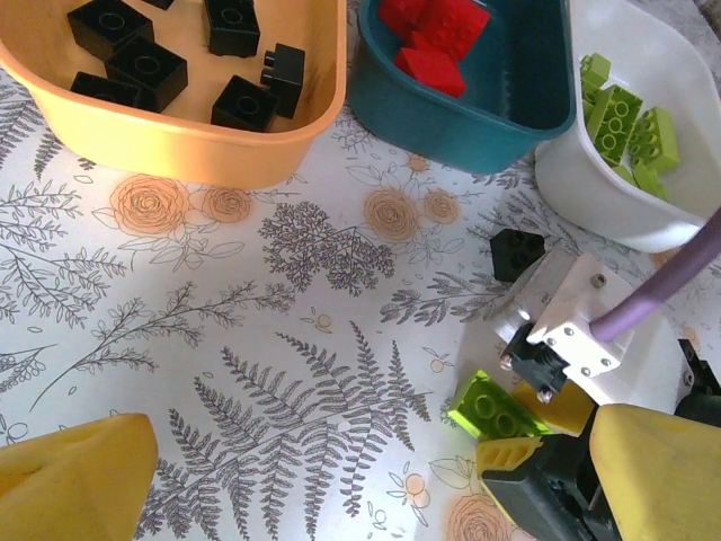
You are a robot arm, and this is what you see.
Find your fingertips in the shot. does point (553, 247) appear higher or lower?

Higher.

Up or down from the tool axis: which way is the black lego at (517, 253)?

Down.

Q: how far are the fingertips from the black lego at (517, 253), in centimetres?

22.8 cm.

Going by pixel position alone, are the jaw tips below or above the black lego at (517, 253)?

Below.

